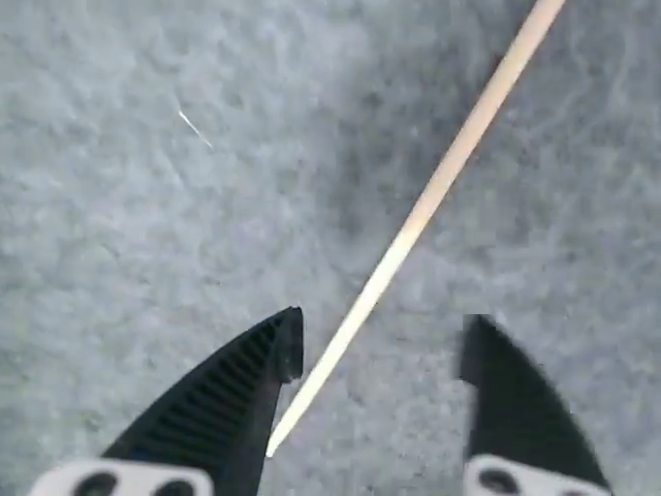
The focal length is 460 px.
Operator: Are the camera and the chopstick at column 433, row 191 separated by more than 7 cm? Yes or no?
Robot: Yes.
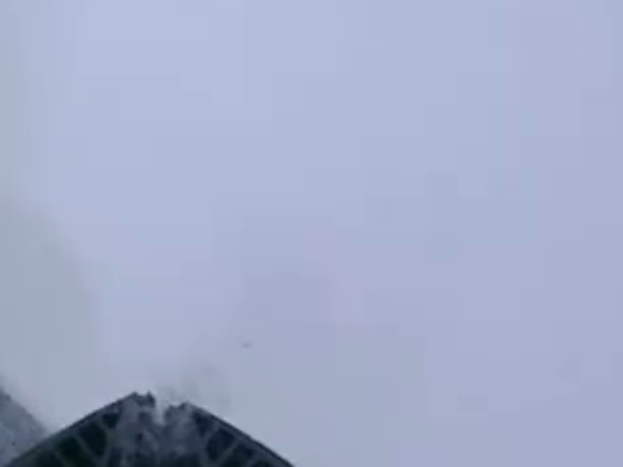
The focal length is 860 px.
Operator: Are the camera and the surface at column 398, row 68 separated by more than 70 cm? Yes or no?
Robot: No.
